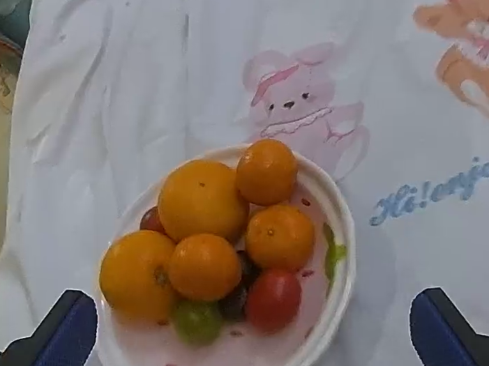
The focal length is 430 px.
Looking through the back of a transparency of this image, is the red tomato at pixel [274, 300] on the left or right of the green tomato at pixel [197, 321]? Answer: left
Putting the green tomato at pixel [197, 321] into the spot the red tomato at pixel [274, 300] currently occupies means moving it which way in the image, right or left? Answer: right
